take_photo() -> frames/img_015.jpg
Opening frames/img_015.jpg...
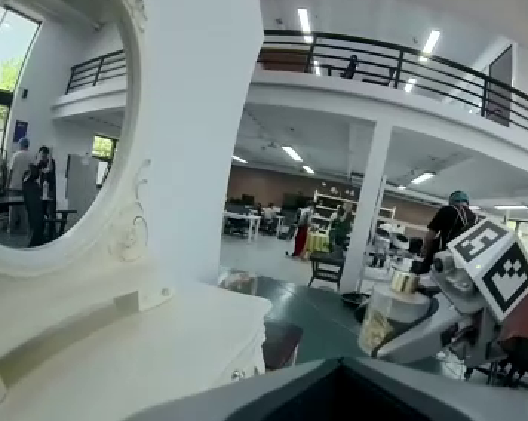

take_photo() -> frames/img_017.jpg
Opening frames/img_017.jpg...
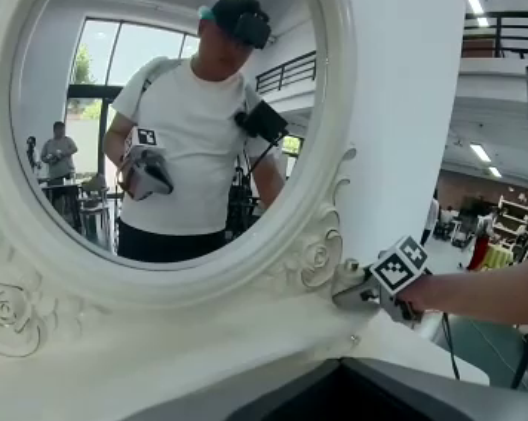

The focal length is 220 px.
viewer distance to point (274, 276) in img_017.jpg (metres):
0.42
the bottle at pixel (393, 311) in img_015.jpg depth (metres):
0.17
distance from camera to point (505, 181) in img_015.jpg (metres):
2.63
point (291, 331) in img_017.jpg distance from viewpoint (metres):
0.36
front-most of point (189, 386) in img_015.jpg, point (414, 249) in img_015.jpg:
point (189, 386) in img_015.jpg
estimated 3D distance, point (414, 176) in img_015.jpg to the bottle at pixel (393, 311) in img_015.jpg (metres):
5.25
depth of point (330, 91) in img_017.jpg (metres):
0.38
